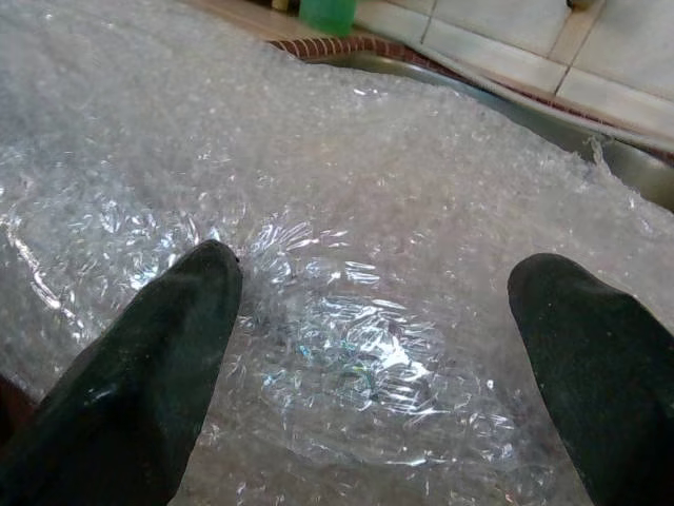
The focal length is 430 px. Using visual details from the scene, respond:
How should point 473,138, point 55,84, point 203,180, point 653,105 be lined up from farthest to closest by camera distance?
point 653,105 > point 473,138 > point 55,84 > point 203,180

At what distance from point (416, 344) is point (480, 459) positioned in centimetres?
2.5

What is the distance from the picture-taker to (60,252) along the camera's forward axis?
109mm

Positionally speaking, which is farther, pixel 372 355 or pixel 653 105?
pixel 653 105

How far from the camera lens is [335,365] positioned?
0.298 feet

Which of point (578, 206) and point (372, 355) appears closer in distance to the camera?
point (372, 355)

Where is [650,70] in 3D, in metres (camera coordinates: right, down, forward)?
(0.388, -0.218, 0.526)

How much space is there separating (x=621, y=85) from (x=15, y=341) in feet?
2.186

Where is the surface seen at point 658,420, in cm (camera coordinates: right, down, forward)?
(4.3, 2.3, 5.6)

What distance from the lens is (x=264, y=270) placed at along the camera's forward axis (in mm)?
102

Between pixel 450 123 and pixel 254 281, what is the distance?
121 mm

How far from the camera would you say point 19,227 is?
11.3cm

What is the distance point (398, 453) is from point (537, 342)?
3.6 centimetres

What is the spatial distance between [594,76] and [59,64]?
61.0 cm

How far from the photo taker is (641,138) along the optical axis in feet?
1.555

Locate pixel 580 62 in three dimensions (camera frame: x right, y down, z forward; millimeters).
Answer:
(316, -239, 551)

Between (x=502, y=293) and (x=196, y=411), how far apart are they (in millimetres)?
76

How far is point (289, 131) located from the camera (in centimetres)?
14.7

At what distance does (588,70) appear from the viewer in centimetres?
55.0

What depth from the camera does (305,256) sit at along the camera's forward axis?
0.342 feet

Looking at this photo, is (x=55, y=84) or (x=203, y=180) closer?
(x=203, y=180)

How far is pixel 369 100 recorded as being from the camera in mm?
182

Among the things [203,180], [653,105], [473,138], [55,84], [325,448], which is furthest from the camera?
[653,105]
